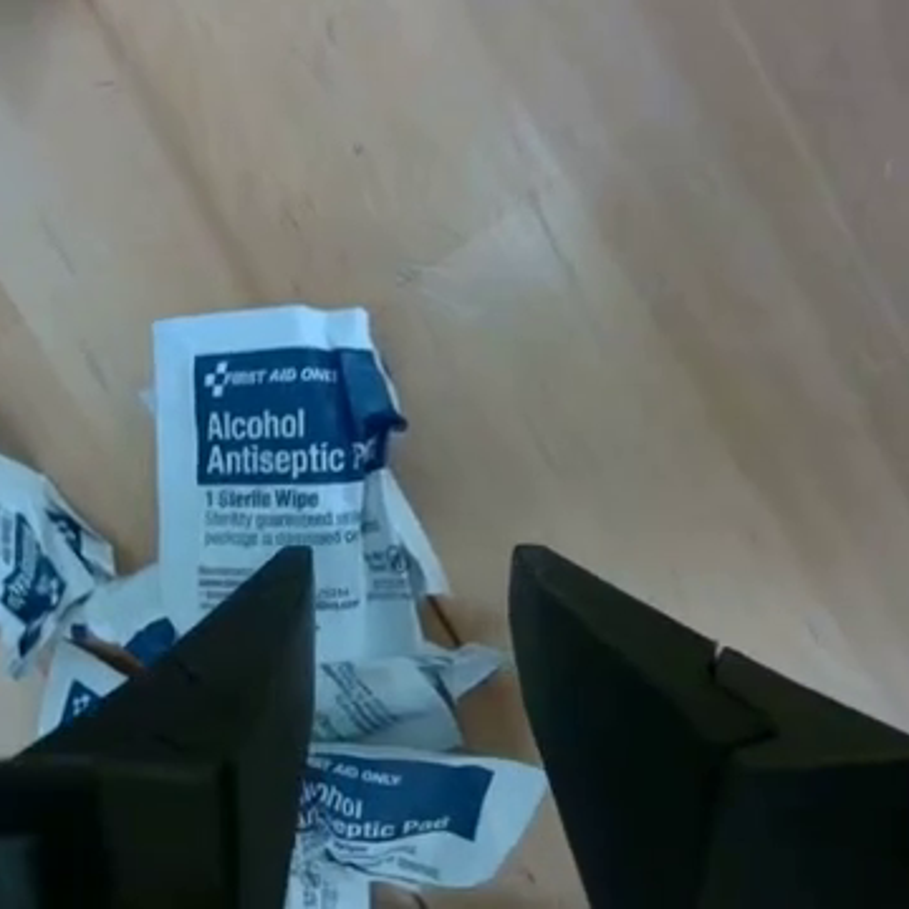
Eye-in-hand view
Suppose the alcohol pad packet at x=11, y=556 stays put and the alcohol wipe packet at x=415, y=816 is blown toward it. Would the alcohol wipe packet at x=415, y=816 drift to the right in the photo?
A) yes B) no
B)

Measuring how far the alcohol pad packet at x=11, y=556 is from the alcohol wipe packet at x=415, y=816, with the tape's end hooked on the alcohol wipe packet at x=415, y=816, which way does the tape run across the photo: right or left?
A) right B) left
B)

